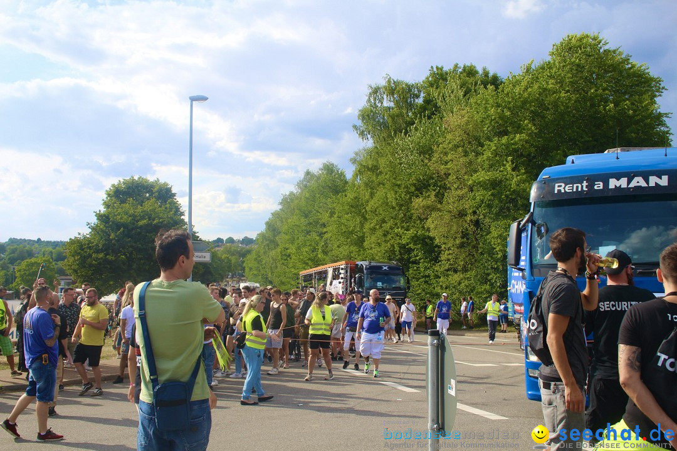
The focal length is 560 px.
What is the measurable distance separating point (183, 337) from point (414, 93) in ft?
136

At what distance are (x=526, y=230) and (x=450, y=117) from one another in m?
26.2

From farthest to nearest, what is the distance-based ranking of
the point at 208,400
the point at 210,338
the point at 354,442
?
the point at 354,442, the point at 210,338, the point at 208,400

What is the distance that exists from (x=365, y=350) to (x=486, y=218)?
19.1m

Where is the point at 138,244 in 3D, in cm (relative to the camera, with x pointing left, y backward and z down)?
(1591, -4497, 152)

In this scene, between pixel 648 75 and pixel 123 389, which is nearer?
pixel 123 389

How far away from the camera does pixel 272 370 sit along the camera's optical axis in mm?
12820

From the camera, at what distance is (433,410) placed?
3.66 metres

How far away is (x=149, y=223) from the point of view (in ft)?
152

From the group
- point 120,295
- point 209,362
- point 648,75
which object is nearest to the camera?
point 209,362

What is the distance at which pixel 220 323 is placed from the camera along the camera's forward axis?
11.0 feet

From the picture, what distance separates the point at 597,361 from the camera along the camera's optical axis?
4.36 meters

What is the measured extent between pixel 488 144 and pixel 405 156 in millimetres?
9017

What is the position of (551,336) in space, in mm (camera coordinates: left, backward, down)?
(-1434, -3803, 750)

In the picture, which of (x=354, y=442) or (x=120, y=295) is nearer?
(x=354, y=442)

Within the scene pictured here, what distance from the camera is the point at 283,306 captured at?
12.7 m

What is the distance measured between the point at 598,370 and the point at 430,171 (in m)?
31.5

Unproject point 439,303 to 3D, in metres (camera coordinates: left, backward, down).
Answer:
(-3.86, -21.66, 2.99)

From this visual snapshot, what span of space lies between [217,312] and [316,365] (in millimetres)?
11697

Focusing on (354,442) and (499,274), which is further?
(499,274)

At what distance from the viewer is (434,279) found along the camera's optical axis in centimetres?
3469

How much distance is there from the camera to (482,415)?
786 cm

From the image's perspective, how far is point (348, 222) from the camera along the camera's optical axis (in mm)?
44219
